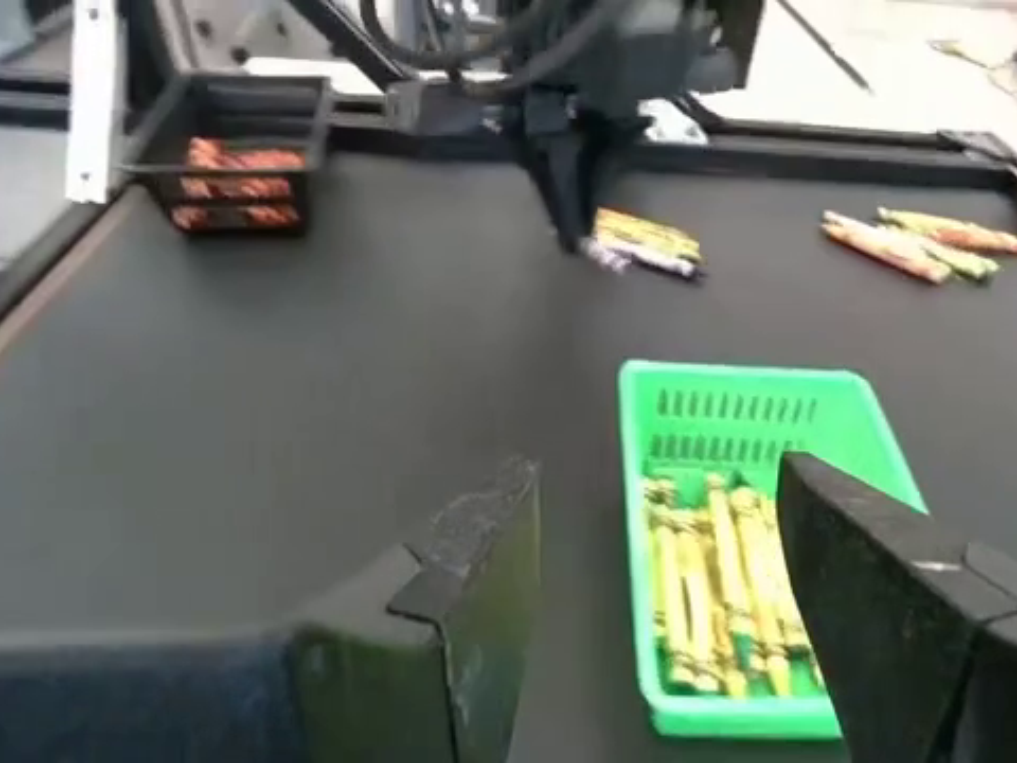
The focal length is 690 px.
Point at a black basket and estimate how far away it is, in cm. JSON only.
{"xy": [232, 119], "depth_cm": 53.6}
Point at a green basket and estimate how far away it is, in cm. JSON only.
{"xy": [712, 416], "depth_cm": 32.1}
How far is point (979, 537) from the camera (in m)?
0.327
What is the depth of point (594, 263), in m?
0.471
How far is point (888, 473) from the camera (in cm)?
28.0
